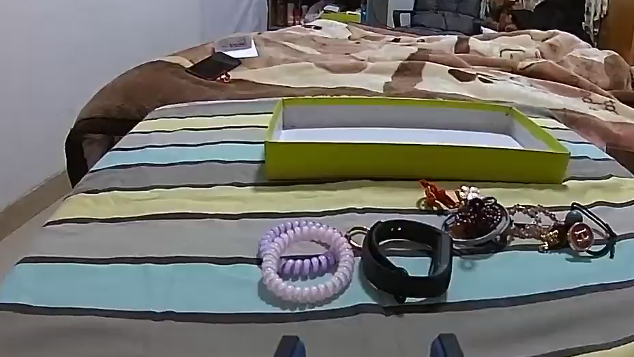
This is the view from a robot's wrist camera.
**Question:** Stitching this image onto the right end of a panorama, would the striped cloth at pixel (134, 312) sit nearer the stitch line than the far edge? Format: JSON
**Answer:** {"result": "yes"}

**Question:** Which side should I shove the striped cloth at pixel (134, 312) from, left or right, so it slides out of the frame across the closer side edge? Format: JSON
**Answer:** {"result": "right"}

